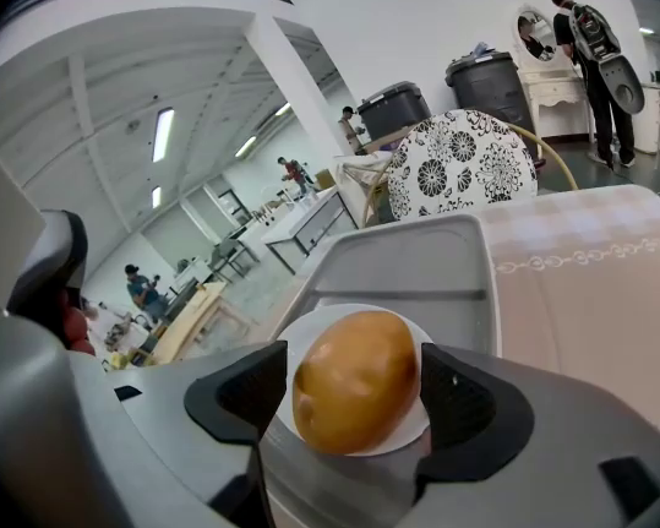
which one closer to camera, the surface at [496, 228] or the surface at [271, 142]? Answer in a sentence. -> Between the surface at [496, 228] and the surface at [271, 142], the one that comes first in depth is the surface at [496, 228].
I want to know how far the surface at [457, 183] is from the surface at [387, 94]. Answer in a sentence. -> The distance from the surface at [457, 183] to the surface at [387, 94] is 4.2 feet.
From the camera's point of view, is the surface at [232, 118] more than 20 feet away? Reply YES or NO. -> NO.
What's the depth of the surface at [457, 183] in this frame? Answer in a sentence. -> Seen from the camera, the surface at [457, 183] lies at a depth of 1.3 feet.
